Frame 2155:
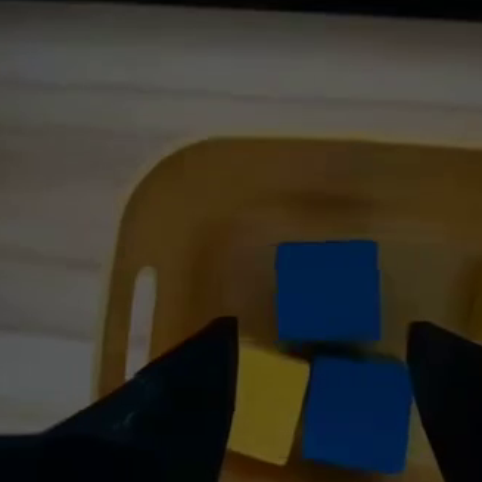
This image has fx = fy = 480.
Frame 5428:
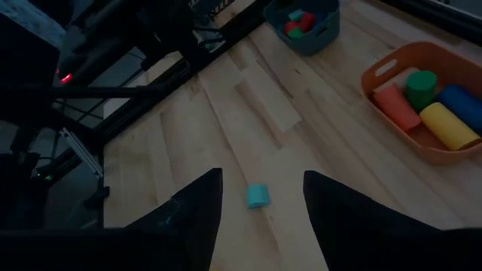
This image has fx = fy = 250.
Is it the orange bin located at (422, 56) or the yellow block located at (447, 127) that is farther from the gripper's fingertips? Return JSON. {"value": "orange bin"}
